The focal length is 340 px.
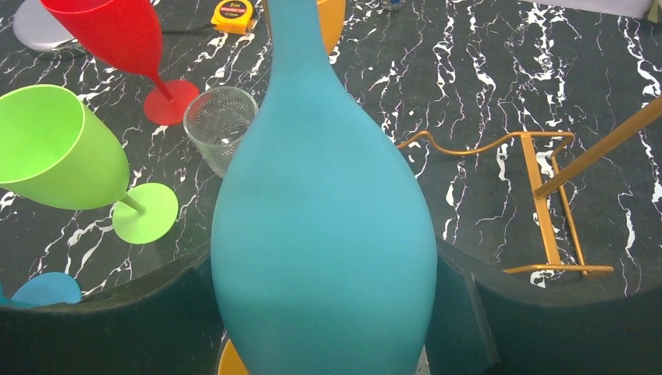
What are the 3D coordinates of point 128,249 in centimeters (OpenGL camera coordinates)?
(-22.4, -6.5, -37.1)

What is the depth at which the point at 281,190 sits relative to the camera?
0.07m

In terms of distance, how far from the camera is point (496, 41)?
1.612 ft

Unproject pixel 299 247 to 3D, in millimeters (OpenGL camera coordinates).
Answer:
(-7, -13, -76)

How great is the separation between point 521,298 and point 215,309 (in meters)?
0.08

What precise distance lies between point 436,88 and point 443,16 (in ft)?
0.47

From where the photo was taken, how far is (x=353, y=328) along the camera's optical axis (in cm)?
8.2

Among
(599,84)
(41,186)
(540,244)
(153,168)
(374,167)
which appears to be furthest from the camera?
(599,84)

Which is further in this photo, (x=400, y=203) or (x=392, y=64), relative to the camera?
(x=392, y=64)

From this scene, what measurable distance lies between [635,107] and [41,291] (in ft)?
2.43

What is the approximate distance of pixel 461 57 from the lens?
1.572 feet

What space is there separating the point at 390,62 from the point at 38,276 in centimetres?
49.6

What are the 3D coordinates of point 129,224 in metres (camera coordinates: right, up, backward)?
(-0.228, -0.038, -0.379)

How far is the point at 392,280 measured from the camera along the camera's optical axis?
3.23 inches

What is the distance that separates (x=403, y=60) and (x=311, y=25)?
44.9cm

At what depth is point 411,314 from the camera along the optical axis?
0.09 metres

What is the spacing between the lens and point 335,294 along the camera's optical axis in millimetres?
78

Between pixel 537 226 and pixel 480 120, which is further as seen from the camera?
pixel 480 120

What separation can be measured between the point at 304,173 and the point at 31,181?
0.810 feet

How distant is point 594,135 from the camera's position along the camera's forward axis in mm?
423

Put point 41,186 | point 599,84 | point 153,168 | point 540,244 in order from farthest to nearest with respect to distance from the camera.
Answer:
point 599,84
point 153,168
point 540,244
point 41,186

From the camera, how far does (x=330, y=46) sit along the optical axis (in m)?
0.35
